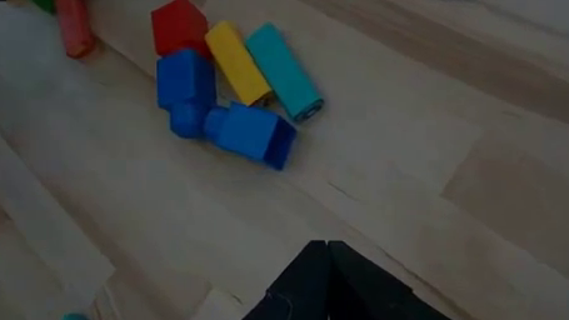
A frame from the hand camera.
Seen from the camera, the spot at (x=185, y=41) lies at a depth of 30 cm.
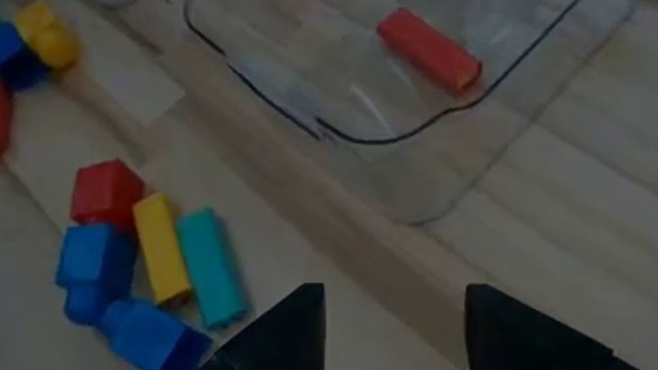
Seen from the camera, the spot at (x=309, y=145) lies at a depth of 38 cm.
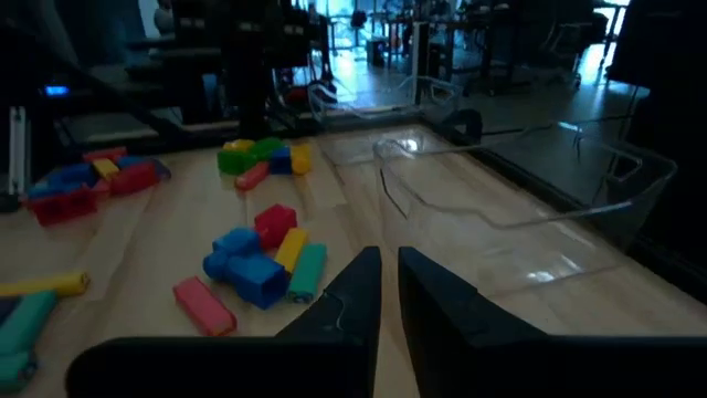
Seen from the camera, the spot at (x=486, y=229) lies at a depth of 43 cm.
